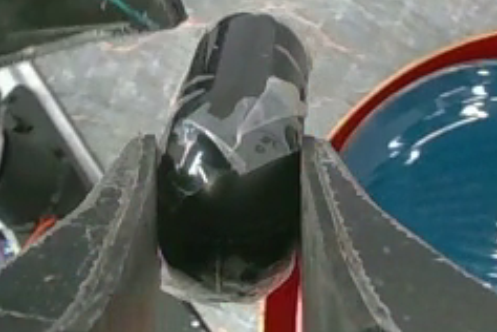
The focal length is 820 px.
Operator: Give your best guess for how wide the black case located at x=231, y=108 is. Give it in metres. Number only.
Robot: 0.022
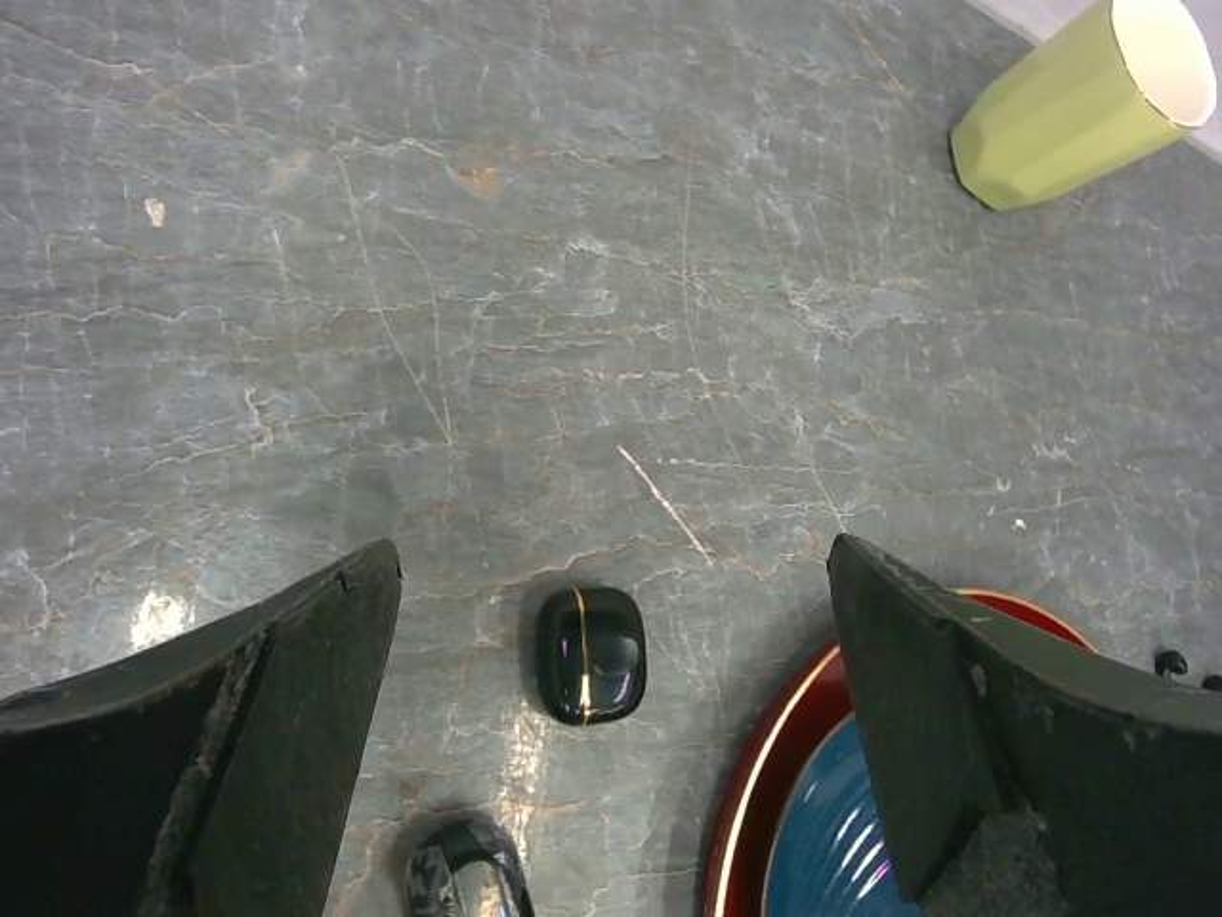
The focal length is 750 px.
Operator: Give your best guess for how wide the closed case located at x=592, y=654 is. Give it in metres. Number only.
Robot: 0.043
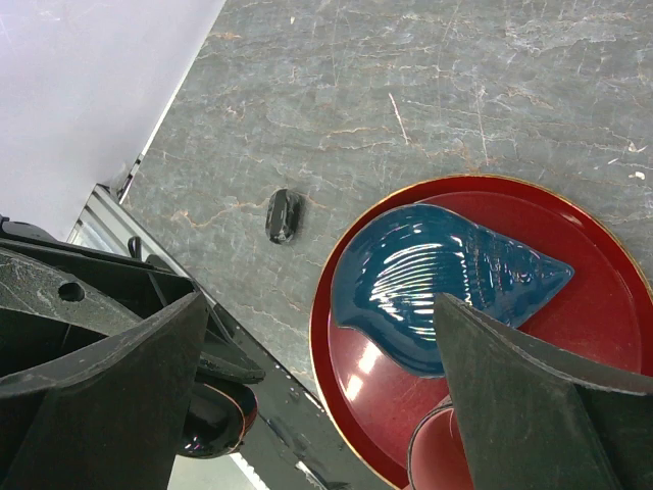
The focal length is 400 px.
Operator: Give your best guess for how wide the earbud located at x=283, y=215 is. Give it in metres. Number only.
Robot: 0.040
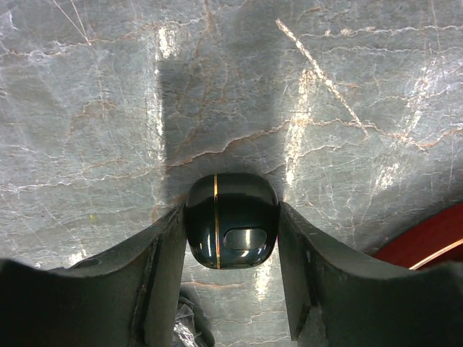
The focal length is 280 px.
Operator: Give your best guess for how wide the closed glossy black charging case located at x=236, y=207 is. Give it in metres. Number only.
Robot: 0.044
